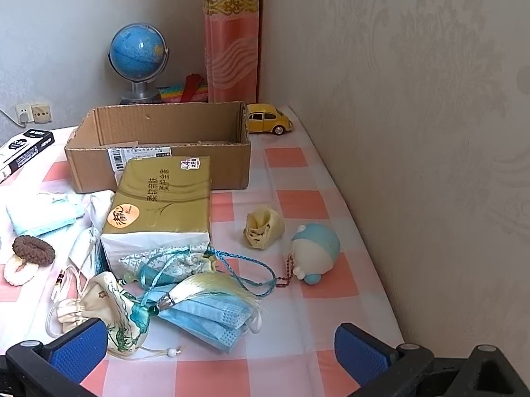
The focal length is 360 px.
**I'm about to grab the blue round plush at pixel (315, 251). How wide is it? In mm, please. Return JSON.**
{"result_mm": 46}

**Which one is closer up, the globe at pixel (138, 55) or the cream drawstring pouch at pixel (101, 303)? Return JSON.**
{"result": "cream drawstring pouch"}

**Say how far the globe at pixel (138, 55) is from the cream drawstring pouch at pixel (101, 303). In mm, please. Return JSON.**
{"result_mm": 1048}

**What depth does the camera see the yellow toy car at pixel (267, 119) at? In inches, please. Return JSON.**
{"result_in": 21.4}

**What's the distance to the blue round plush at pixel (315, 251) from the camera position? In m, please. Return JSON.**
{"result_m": 0.304}

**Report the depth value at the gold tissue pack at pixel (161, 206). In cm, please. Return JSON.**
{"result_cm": 31.3}

